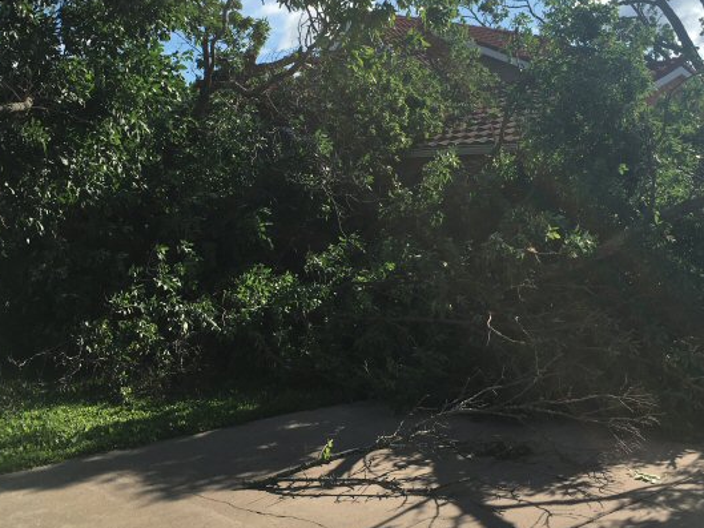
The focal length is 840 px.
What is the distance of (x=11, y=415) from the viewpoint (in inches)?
297

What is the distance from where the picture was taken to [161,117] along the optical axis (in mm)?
8926

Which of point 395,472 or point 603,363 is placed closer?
point 395,472

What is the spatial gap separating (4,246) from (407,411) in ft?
15.1

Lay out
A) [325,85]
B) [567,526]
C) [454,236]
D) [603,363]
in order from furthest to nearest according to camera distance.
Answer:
[325,85]
[454,236]
[603,363]
[567,526]

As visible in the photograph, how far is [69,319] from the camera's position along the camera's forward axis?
895 cm

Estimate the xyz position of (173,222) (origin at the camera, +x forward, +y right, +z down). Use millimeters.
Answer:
(9416, -1998, -466)

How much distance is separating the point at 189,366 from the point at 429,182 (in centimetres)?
323

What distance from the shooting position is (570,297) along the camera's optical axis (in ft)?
25.3

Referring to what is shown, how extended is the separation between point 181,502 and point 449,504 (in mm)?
1678

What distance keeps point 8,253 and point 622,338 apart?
650cm

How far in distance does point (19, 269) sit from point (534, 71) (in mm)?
5871

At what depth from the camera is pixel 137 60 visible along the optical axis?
26.8 feet

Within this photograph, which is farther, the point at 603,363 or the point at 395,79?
the point at 395,79

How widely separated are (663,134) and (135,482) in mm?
5326

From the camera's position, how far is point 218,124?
10009 millimetres

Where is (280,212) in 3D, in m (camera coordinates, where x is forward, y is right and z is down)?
(10.48, -0.90, -0.65)

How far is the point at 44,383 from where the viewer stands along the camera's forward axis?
8.78 metres

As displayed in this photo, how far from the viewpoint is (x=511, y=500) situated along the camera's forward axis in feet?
17.8

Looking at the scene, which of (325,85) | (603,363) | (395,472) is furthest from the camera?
(325,85)

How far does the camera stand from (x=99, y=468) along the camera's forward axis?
6043 millimetres

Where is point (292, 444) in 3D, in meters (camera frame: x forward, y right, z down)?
(6.73, -0.47, 1.42)

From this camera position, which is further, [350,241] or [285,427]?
[350,241]
